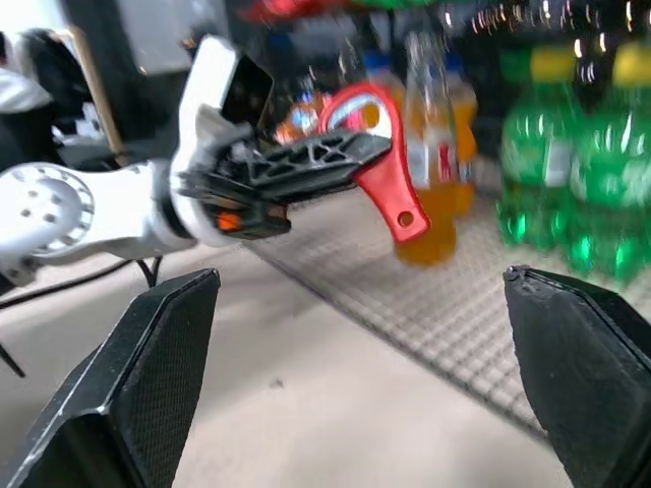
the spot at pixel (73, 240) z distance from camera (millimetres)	229
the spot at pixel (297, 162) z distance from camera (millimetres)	223
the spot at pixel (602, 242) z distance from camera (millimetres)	296
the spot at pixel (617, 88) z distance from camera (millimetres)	267
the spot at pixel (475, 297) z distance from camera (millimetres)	305
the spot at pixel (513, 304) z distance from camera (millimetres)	96
